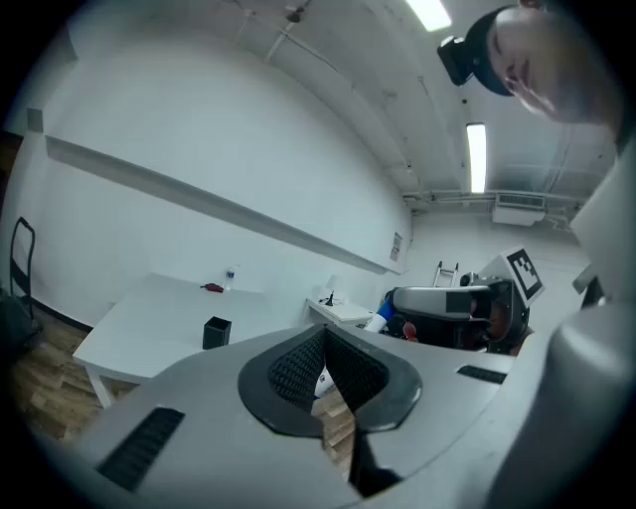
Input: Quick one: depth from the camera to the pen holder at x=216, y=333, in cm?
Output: 44.2 cm
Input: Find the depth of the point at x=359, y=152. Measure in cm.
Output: 176.6 cm
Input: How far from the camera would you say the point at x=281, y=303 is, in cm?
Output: 149.4 cm
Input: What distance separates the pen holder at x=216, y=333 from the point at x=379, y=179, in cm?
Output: 258.4 cm
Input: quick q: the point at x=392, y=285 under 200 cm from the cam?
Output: Nope
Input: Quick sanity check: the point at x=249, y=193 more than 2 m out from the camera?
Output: Nope
